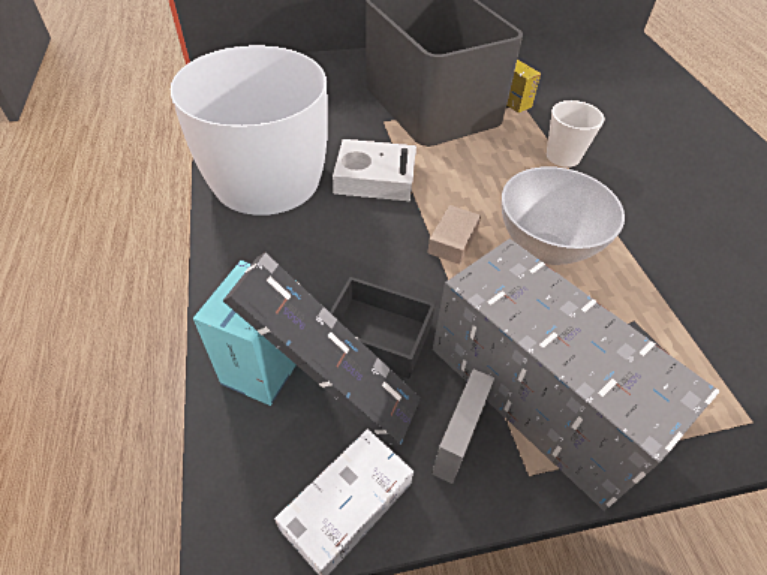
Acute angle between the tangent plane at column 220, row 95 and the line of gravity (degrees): 4°
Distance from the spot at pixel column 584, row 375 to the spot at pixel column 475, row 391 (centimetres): 10cm
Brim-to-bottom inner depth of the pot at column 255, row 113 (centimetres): 15cm
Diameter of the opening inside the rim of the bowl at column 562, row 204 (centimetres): 14cm
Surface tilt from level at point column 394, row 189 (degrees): 88°
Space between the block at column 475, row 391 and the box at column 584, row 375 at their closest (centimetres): 1cm
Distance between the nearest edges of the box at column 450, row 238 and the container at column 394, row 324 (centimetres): 10cm
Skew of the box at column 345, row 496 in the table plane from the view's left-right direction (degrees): 47°
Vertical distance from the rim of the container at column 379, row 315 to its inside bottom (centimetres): 4cm
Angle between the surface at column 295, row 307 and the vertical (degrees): 47°
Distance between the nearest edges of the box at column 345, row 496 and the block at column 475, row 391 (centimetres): 2cm
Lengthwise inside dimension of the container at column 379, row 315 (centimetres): 10cm
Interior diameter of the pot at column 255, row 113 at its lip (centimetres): 19cm
